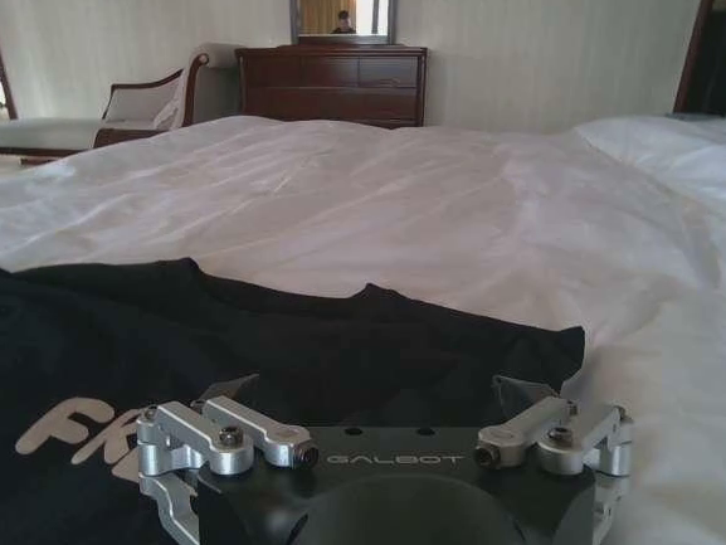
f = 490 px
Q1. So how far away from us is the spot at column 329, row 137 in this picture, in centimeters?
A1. Around 120.9 centimeters

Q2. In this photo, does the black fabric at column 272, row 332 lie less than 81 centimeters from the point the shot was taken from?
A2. Yep

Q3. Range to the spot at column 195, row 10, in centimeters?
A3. Around 330.4 centimeters

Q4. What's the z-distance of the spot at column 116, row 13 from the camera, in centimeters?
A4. Around 338.2 centimeters

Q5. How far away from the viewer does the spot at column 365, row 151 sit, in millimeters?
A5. Around 1052 millimeters

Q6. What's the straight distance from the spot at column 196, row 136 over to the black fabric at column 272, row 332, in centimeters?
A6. Around 101.6 centimeters

